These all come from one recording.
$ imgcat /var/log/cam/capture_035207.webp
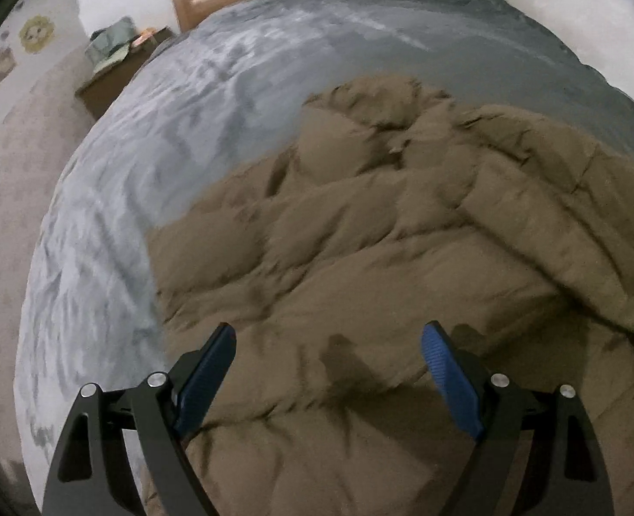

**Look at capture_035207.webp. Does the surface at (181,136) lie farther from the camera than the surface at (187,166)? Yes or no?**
Yes

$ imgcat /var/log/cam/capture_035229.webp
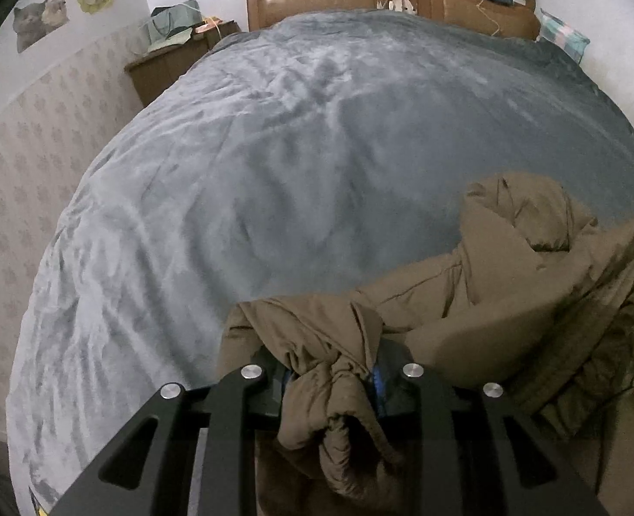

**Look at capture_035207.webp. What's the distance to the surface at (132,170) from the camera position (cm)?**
Roughly 30.7 cm

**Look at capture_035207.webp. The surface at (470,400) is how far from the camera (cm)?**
Roughly 6.4 cm

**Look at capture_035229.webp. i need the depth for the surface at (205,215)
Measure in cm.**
Roughly 22.9 cm

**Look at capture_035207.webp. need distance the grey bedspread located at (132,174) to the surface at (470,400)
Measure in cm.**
Roughly 42.5 cm

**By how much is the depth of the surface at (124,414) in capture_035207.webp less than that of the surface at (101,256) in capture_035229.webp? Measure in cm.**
14.4 cm

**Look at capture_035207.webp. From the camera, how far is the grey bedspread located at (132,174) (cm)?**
Roughly 30.2 cm

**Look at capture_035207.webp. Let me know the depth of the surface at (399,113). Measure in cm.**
Roughly 22.3 cm

